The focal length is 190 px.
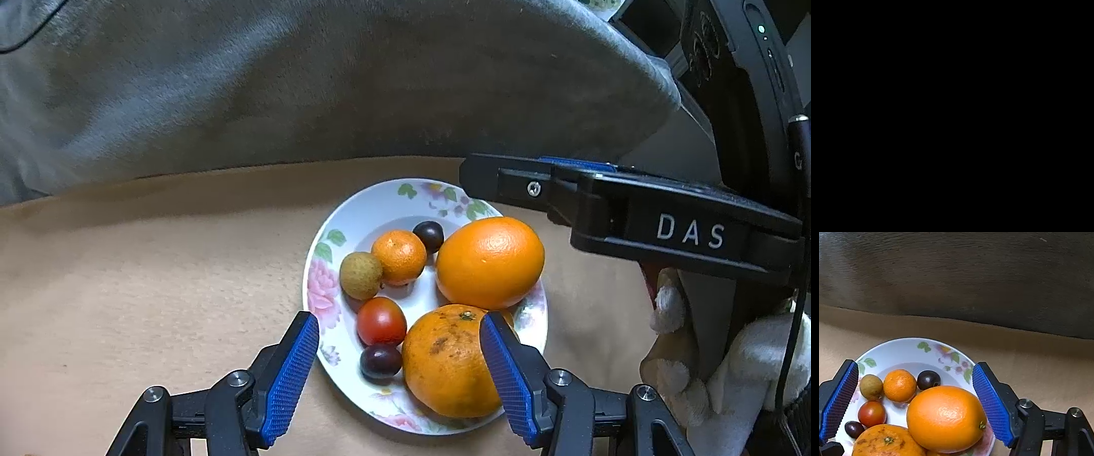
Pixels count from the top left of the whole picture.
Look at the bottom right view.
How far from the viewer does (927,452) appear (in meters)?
0.17

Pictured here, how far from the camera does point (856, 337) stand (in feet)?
0.79

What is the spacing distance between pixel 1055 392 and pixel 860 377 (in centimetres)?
23.3

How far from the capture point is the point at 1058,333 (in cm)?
21.7

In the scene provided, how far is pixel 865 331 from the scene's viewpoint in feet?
0.80

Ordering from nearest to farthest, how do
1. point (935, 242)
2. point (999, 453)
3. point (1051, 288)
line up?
point (935, 242) < point (1051, 288) < point (999, 453)

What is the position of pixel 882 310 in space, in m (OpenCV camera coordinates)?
(-0.090, -0.040, 0.219)

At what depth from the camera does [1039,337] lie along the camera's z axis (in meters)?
0.22

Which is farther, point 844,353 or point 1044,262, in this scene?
point 844,353

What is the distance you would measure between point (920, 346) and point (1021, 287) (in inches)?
4.77

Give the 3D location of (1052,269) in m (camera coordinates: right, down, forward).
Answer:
(0.075, -0.051, 0.125)

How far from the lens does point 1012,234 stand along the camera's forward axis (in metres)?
0.10

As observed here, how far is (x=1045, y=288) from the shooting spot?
146 millimetres

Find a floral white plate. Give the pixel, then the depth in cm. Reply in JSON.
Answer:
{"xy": [906, 344], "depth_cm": 21.0}

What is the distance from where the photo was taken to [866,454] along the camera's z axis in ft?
0.45

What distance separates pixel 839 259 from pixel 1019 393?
0.760 ft

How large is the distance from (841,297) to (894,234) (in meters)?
0.13

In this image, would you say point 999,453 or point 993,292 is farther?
point 999,453
